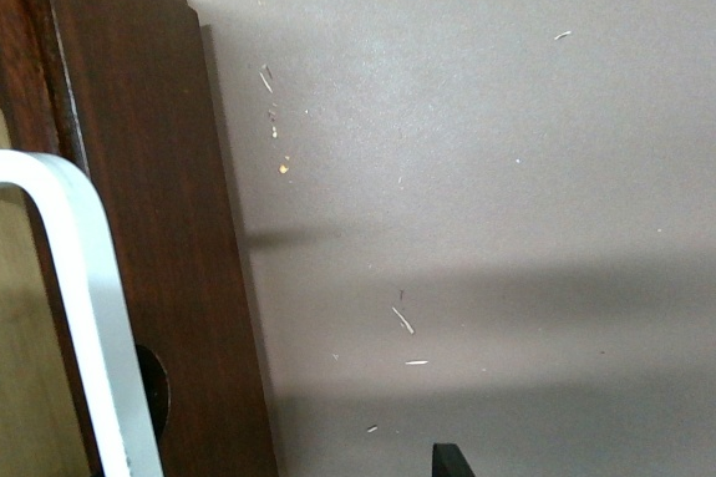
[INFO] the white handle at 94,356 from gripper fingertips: 3.1 in
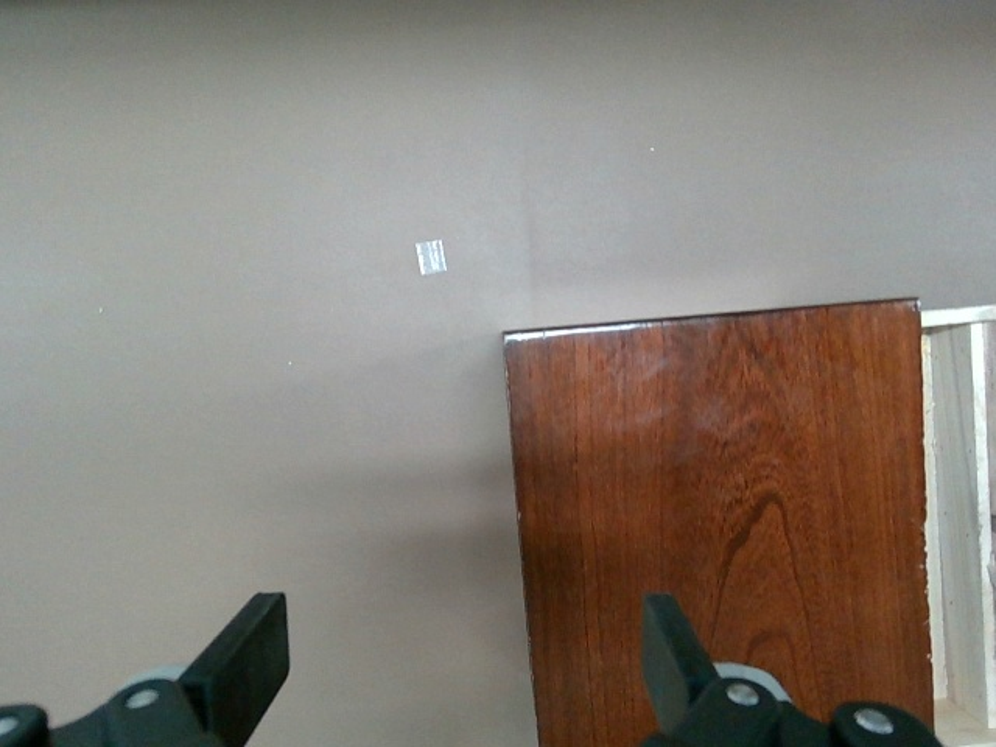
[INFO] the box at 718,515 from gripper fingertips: 9.9 in
